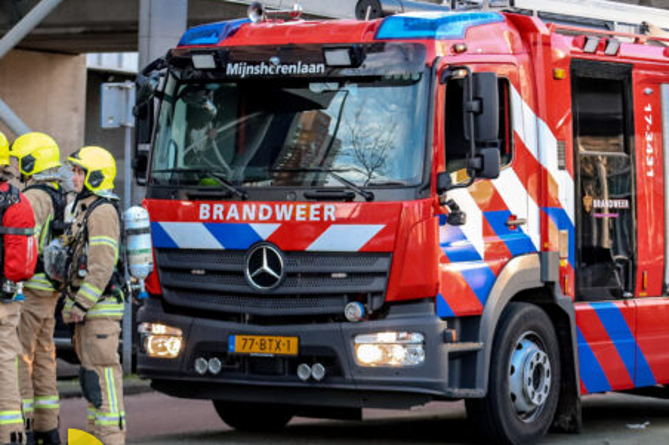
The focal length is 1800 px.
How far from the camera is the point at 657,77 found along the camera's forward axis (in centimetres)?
1362

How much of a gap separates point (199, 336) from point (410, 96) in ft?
6.91

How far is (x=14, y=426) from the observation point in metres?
10.4

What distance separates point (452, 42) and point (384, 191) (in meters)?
1.12

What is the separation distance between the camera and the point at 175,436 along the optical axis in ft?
41.5

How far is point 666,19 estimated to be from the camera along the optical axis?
46.6 feet

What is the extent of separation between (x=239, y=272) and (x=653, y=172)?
352cm

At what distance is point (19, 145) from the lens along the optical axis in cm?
1125

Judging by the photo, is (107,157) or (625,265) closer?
(107,157)

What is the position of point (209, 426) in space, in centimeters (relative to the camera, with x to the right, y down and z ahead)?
(-97, 158, 1395)

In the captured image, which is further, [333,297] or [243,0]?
[243,0]

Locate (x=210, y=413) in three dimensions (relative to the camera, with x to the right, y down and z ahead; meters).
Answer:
(-1.04, 1.60, 15.13)

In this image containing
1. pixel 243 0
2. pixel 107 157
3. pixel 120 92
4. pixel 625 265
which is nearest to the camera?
pixel 107 157

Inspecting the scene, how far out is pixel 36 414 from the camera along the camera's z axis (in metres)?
11.5

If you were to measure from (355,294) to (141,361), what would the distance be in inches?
67.0

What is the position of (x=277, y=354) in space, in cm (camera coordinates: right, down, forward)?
(-37, 84, 1157)

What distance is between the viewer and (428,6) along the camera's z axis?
41.5ft

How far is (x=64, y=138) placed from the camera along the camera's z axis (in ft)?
149

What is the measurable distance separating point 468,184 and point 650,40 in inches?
114

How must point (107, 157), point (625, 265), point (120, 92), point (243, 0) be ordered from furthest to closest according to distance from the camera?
point (243, 0)
point (120, 92)
point (625, 265)
point (107, 157)

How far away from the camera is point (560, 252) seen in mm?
12480

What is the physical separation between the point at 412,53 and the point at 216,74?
1.42 metres

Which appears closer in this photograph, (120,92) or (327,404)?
(327,404)
